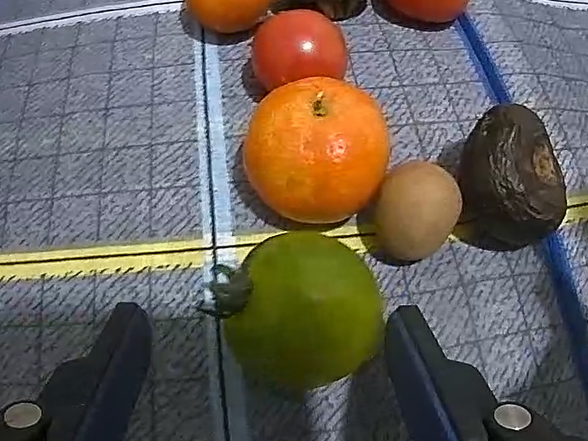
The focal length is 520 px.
**If a laser pointer's dot moved from the large green tomato at column 302, row 309 to the small brown fruit at column 418, row 212 on a screen displaying this picture, would it travel left or right?
[A] left
[B] right**
B

**Does dragging the small brown fruit at column 418, row 212 leftward take it away from the middle of the image?
[A] no
[B] yes**
A

**If the arm picks up the large green tomato at column 302, row 309 and sets it down on the dark wrinkled fruit at column 513, row 165, is its sideways motion in the image leftward?
[A] no
[B] yes**
A

**If you were aiming the camera, would you swing it left or right to put the dark wrinkled fruit at column 513, row 165 dead centre?
[A] right
[B] left**
A

